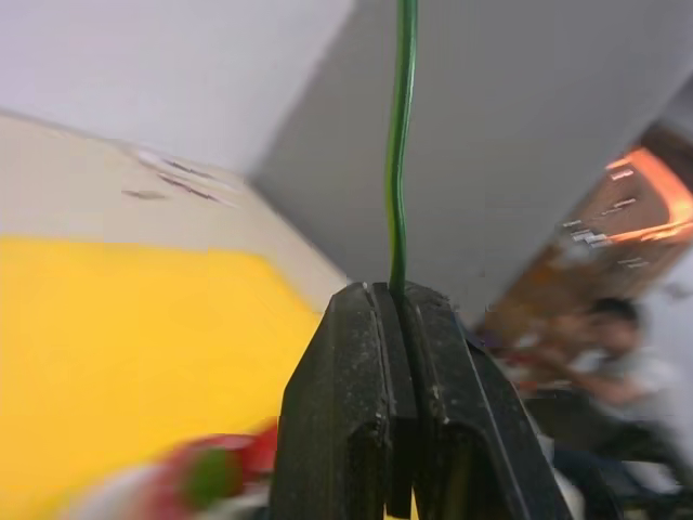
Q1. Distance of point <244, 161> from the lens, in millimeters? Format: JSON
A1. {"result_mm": 872}

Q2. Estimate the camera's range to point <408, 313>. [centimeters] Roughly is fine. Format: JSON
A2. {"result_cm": 7}

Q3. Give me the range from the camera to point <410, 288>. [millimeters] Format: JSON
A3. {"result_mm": 81}

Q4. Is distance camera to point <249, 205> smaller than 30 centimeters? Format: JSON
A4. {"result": false}

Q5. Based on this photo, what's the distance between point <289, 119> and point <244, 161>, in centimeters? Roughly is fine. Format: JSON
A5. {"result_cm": 14}

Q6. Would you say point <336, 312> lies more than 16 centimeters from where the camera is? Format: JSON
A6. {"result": false}

